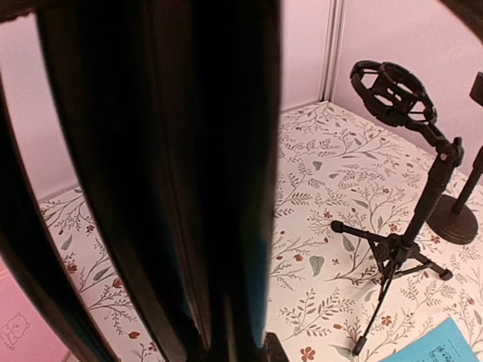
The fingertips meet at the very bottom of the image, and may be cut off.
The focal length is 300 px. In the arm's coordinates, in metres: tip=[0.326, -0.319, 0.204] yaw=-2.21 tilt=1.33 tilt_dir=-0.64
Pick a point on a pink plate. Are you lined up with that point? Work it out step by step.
Pink plate: at (10, 351)
Spot straight below the gripper: (237, 345)
Error right in the picture: about -0.256 m
Error up in the picture: about 0.030 m, ignoring height (the point only appears below the landing spot because of the viewpoint)
Picture right, in the arm's axes = (cos(yaw), sin(yaw)) = (cos(-2.21), sin(-2.21)) = (-0.597, -0.803)
Picture up, in the arm's axes = (-sin(yaw), cos(yaw)) = (0.803, -0.597)
Move = error right * picture right + error up * picture up = -0.256 * (-0.597, -0.803) + 0.030 * (0.803, -0.597) = (0.177, 0.188) m
New position = tip + move = (0.326, -0.319) + (0.177, 0.188) = (0.503, -0.131) m
Length of the move = sqrt(0.177^2 + 0.188^2) = 0.258 m
Lined up (within 0.02 m)? 0.258 >= 0.02, so no
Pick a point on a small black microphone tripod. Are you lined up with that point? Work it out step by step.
Small black microphone tripod: at (400, 88)
Spot straight below the gripper: (237, 345)
Error right in the picture: about 0.145 m
Error up in the picture: about 0.201 m
Picture right, in the arm's axes = (cos(yaw), sin(yaw)) = (cos(-2.21), sin(-2.21)) = (-0.597, -0.803)
Picture up, in the arm's axes = (-sin(yaw), cos(yaw)) = (0.803, -0.597)
Move = error right * picture right + error up * picture up = 0.145 * (-0.597, -0.803) + 0.201 * (0.803, -0.597) = (0.075, -0.236) m
New position = tip + move = (0.326, -0.319) + (0.075, -0.236) = (0.401, -0.555) m
Length of the move = sqrt(0.075^2 + (-0.236)^2) = 0.248 m
Lined up (within 0.02 m)? 0.248 >= 0.02, so no
